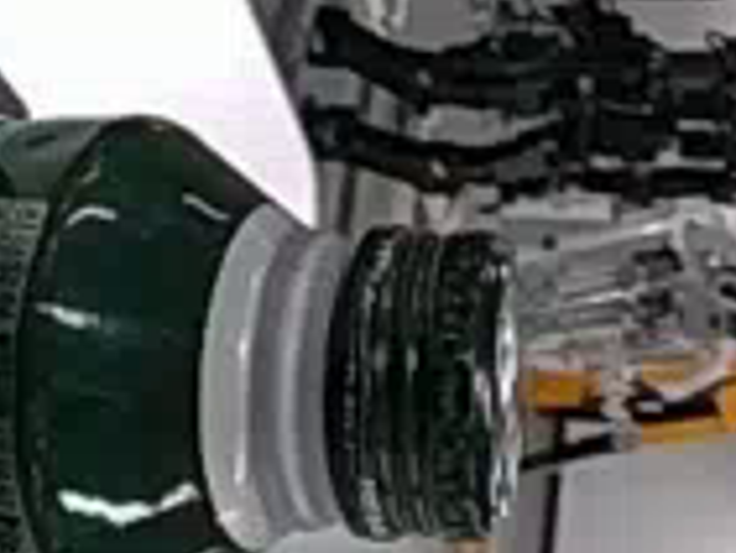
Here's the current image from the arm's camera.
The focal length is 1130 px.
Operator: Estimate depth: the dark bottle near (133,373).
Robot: 0.14 meters.
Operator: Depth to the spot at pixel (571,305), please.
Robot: 3.91 meters.
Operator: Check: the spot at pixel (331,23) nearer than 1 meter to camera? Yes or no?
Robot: No.
